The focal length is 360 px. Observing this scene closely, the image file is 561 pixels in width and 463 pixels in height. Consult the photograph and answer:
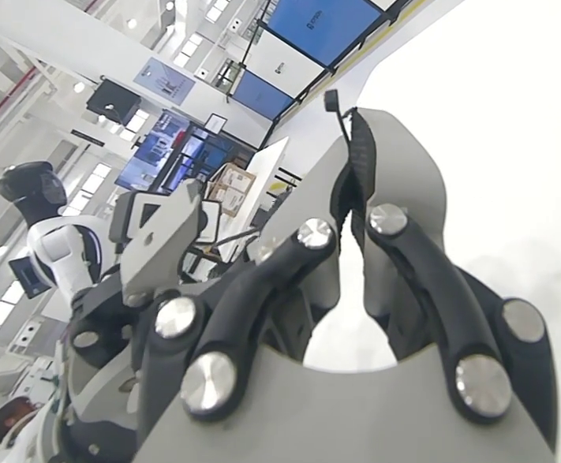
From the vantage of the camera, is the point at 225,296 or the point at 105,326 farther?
the point at 105,326

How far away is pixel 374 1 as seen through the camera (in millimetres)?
2343

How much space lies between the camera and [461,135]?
0.302 m

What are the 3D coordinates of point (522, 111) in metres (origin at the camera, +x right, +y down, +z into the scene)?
(0.193, -0.091, 0.234)

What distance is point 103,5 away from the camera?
4.670 m

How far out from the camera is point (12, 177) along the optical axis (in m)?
1.543

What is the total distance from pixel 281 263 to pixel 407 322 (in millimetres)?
31

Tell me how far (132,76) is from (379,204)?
476.0 centimetres

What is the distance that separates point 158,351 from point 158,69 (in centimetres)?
480.1

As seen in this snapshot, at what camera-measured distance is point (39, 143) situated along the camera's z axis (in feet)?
17.748

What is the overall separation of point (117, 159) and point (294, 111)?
2.388 meters

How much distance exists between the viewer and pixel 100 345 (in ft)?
0.667

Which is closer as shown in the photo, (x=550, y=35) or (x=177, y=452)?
(x=177, y=452)

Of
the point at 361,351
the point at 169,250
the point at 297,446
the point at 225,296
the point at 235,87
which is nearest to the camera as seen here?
the point at 297,446

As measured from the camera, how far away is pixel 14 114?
4952mm

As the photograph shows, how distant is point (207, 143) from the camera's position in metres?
4.056

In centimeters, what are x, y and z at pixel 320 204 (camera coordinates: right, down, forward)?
(1.2, -0.8, 10.3)
